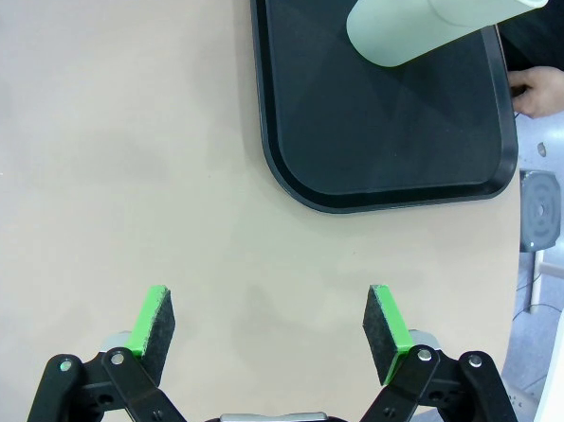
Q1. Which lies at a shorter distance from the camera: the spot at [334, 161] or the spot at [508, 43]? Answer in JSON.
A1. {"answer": "spot at [334, 161]"}

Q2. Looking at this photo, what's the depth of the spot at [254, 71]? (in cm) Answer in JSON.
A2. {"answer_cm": 26.2}

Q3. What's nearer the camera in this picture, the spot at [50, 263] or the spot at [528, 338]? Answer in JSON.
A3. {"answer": "spot at [50, 263]"}

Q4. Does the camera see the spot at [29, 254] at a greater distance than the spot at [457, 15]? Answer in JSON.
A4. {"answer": true}

